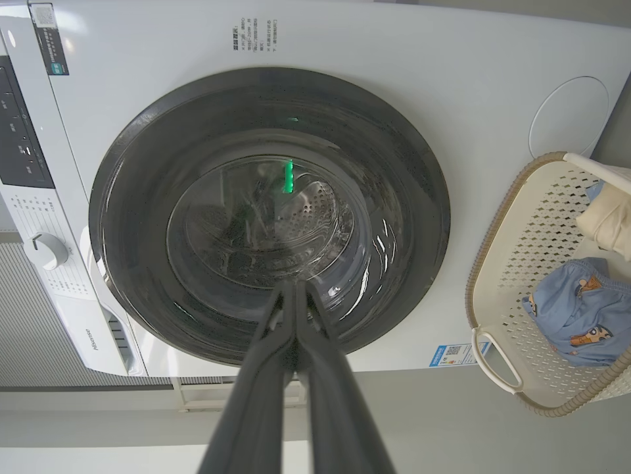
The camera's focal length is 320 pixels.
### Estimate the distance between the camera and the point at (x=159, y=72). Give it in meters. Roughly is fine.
0.32 meters

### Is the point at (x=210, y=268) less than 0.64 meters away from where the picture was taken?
Yes

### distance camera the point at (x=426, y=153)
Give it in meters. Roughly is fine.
0.37 meters

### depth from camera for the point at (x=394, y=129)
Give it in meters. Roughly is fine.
0.36 meters

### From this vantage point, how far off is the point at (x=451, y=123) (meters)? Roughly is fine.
0.40 meters

